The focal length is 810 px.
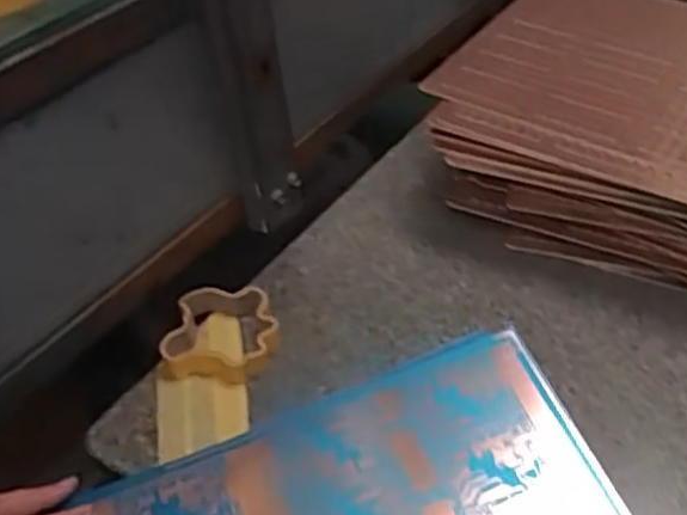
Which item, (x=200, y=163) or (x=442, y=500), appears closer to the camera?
(x=442, y=500)

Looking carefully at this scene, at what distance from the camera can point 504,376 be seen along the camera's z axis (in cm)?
51.2

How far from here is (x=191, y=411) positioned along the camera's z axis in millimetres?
550

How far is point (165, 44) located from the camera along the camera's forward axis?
0.483 metres

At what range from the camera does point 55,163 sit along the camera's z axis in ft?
1.539

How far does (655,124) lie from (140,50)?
342 millimetres

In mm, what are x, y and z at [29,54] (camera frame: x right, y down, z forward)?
(-150, -99, 425)

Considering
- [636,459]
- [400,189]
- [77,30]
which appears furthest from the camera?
[400,189]

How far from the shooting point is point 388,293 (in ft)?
1.972

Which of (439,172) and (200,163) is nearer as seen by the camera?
(200,163)

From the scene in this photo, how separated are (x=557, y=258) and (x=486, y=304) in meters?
0.072

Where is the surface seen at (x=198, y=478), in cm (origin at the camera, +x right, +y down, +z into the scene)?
(-8.5, 13.2, 50.4)

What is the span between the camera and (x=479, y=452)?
1.592 ft

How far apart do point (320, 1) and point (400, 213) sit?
17.4cm

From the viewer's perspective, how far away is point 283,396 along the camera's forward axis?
55.2cm

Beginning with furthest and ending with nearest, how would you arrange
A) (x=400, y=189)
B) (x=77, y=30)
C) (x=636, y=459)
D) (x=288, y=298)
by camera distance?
(x=400, y=189) > (x=288, y=298) > (x=636, y=459) > (x=77, y=30)

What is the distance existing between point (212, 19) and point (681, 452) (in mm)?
388

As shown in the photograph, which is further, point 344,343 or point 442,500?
point 344,343

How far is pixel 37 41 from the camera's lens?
428 millimetres

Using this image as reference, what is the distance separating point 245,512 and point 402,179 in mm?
321

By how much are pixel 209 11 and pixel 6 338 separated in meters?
0.216

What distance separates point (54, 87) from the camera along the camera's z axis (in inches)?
17.53

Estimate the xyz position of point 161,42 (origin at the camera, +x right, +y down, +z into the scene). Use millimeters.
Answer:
(-100, -121, 481)
